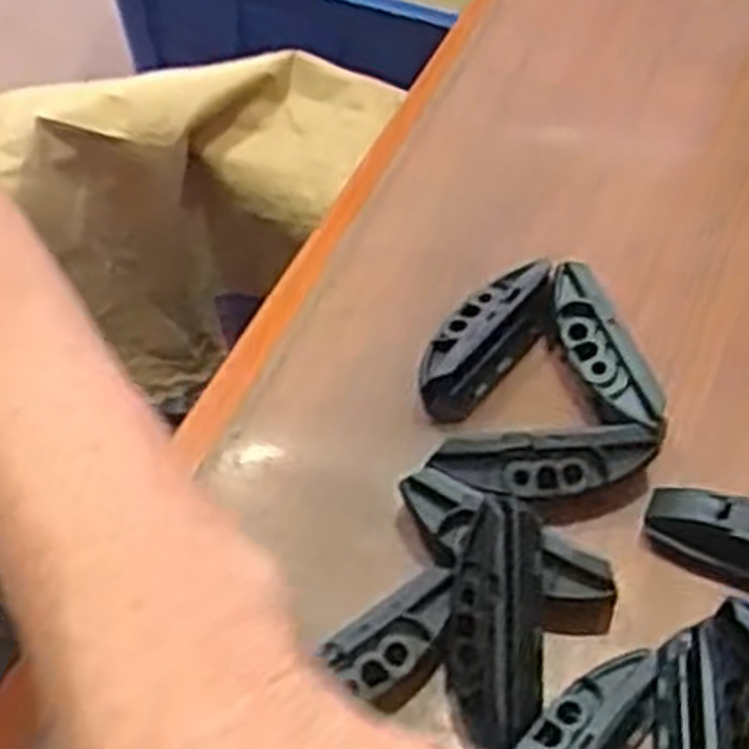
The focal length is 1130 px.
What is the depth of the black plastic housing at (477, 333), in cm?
38.7
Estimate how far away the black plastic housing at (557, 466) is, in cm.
35.6
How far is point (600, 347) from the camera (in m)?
0.376
